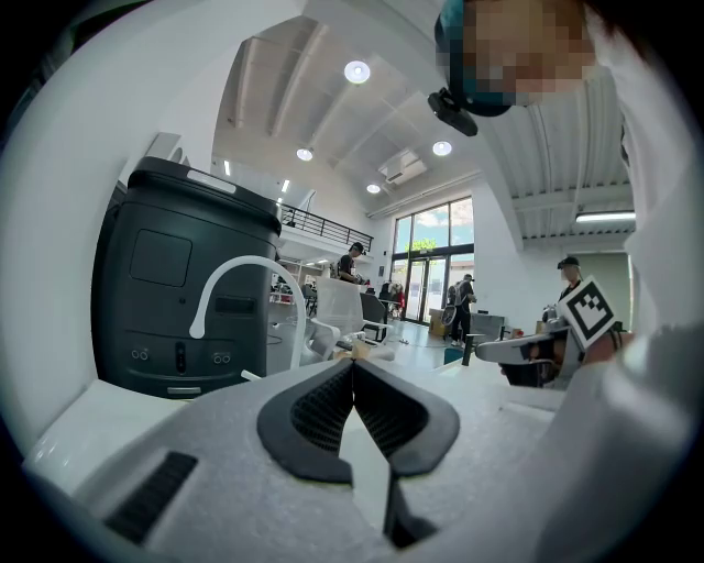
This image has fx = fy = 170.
Can you tell how much farther the camera is from the spot at pixel [248, 262] than from the surface at [336, 396] in cm?
18cm
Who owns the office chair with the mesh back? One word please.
Unknown
At what distance from the camera does the surface at [380, 250] appear in cm?
670cm
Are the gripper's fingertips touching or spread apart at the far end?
The fingertips are touching at the far end.
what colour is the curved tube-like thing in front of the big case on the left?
White
Give the depth of the surface at [288, 168] relative to the camera. Report lengths in cm.
463cm
